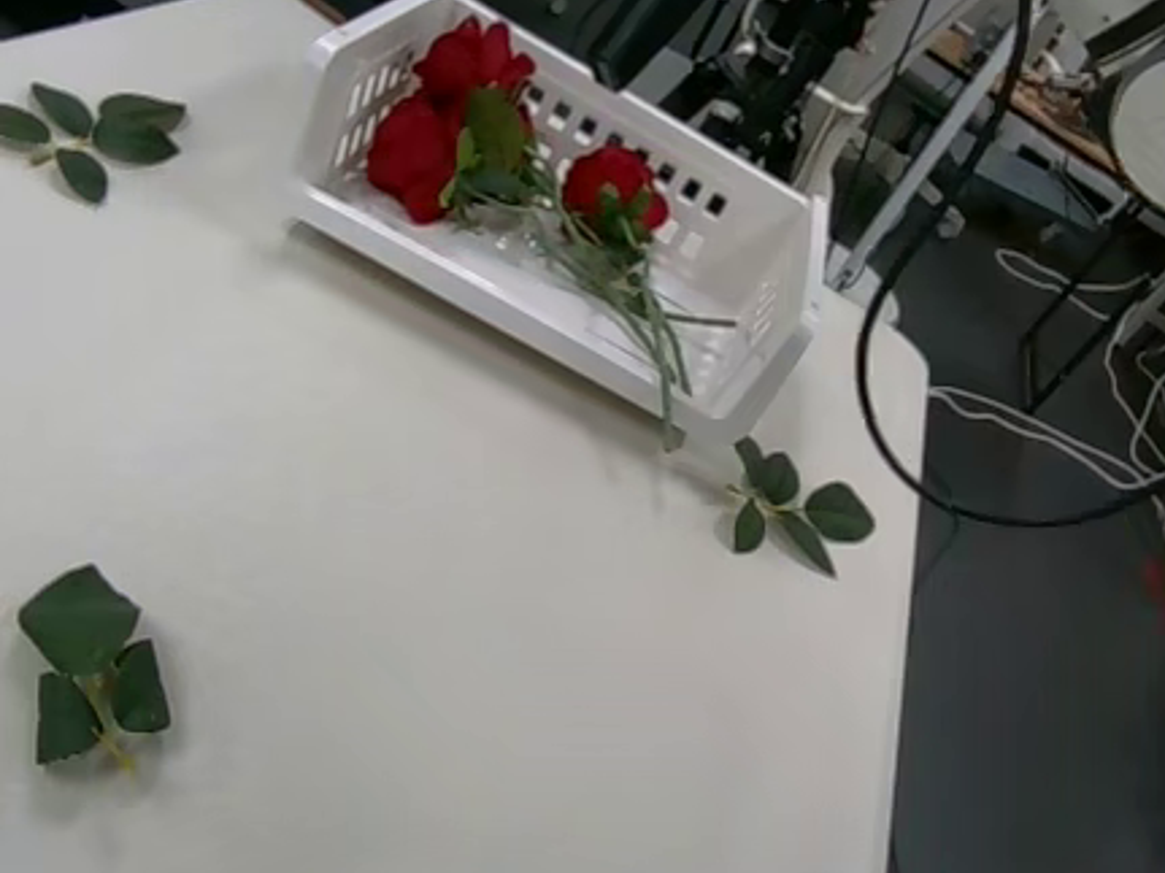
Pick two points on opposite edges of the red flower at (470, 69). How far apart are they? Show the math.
Actual size ≈ 7.3 cm
Edge pixels: (429, 99), (508, 43)
Apparent size = √((508 - 429)² + (99 - 43)²) = 97 px
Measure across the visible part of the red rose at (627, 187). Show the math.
Actual size ≈ 7.7 cm
Edge pixels: (565, 178), (662, 193)
Apparent size = √((662 - 565)² + (193 - 178)²) = 98 px
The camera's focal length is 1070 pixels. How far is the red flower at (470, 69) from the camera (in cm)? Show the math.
Depth = focal length × actual size / apparent size = 1070 × 7.3 / 97 = 80.5 cm
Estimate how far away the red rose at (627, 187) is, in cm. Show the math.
Depth = focal length × actual size / apparent size = 1070 × 7.7 / 98 = 84.1 cm
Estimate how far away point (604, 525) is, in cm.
64.5
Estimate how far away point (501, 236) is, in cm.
81.2
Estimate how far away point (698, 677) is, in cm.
59.1
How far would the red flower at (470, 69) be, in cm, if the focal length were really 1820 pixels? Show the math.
Depth = focal length × actual size / apparent size = 1820 × 7.3 / 97 = 137.0 cm
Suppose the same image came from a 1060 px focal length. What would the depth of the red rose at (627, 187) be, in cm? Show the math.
Depth = focal length × actual size / apparent size = 1060 × 7.7 / 98 = 83.3 cm
